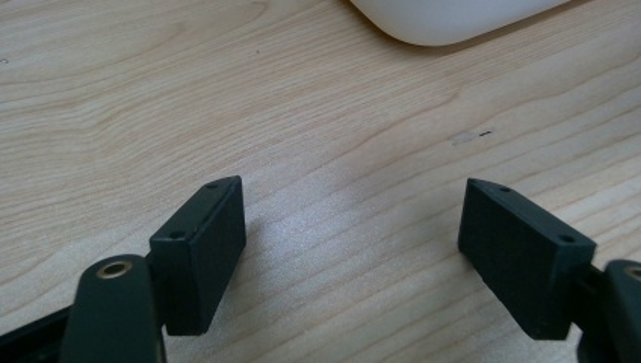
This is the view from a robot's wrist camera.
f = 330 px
Operator: Need to know the nearer one: the surface at (120, 97) or the surface at (38, 26).
(A) the surface at (38, 26)
(B) the surface at (120, 97)
Robot: (B)
Operator: Is it the case that the surface at (493, 194) is closer to the camera than the surface at (130, 105)?
(A) No
(B) Yes
Robot: (B)
Operator: If I'm looking through this camera, how far away is the surface at (303, 138)?
(A) 1.4 in
(B) 4.9 in
(C) 2.6 in
Robot: (B)
Operator: From the camera, how far is the surface at (336, 64)?
(A) 5.7 in
(B) 2.9 in
Robot: (A)
Operator: Where along the depth axis is the surface at (105, 41), counting from the camera?
(A) 1.9 in
(B) 2.8 in
(C) 4.1 in
(D) 5.9 in
Robot: (D)
Operator: How far is the surface at (336, 64) away from the surface at (130, 105)?
(A) 3.4 in
(B) 1.7 in
Robot: (A)
